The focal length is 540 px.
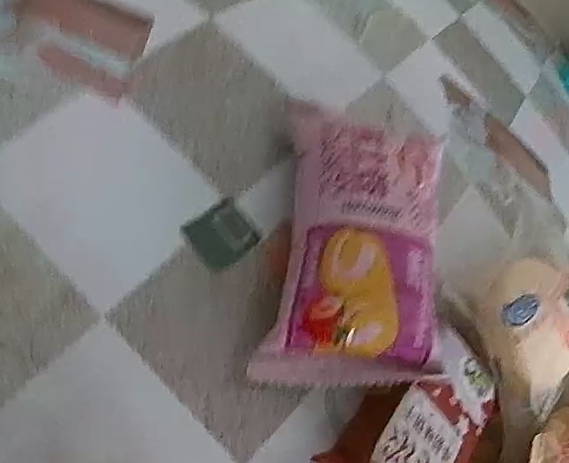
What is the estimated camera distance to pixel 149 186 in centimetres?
17.7

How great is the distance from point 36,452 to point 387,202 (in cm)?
13.3

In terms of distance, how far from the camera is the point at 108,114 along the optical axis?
7.10 inches

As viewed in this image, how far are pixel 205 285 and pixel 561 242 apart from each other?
226mm

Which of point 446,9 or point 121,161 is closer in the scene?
point 121,161

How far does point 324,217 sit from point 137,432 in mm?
89

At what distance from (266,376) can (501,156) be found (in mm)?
201

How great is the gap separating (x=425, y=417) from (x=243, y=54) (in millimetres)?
157

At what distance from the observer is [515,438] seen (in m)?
0.200

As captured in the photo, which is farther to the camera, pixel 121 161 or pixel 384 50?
pixel 384 50

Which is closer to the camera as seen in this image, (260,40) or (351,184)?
(351,184)

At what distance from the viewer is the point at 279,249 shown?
192mm

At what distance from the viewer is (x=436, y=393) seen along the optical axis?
0.174 m

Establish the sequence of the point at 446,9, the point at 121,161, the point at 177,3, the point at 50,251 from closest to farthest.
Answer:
the point at 50,251
the point at 121,161
the point at 177,3
the point at 446,9

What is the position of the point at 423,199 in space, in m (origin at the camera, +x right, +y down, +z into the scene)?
(0.048, -0.012, 0.179)

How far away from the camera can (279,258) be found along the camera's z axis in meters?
0.191

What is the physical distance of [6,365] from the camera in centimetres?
13.5

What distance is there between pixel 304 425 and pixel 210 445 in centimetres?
3.5

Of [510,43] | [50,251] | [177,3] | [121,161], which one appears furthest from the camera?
[510,43]

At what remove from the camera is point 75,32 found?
18.8 cm

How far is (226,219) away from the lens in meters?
0.186

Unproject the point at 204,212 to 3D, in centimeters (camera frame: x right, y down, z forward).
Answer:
(-2.7, -0.6, 18.3)

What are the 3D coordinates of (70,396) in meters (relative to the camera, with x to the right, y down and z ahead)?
(-0.062, 0.047, 0.141)
